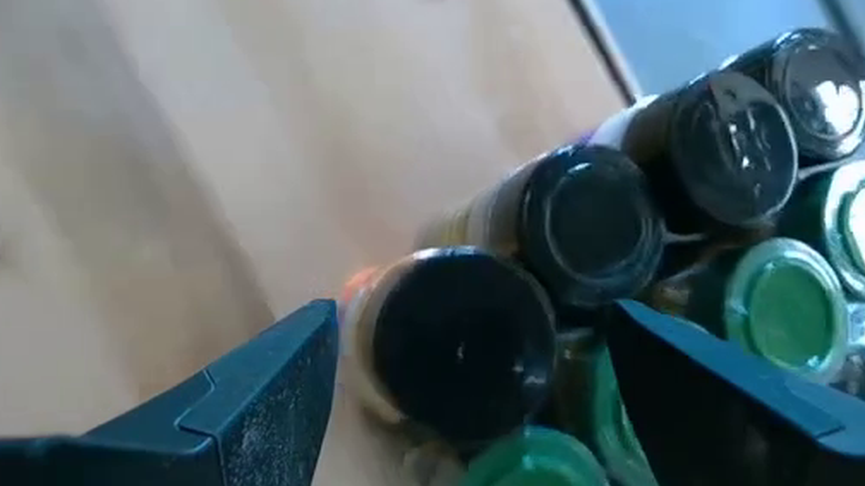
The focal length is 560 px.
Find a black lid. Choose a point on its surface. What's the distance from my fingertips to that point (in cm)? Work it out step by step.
Where the fingertips would meet: at (477, 323), depth: about 10.9 cm
Black lid: at (457, 337), depth: about 12.4 cm
Ahead = object depth - fingertip depth = 12.4 - 10.9 = 1.5 cm
Right of the fingertips: about -0.3 cm
Down from the fingertips: about 0.6 cm
Distance = sqrt(ahead^2 + right^2 + down^2) = sqrt(1.5^2 + (-0.3)^2 + 0.6^2) = 1.6 cm
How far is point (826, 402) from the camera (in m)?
0.065
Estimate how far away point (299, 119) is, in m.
0.235
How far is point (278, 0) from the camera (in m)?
0.239
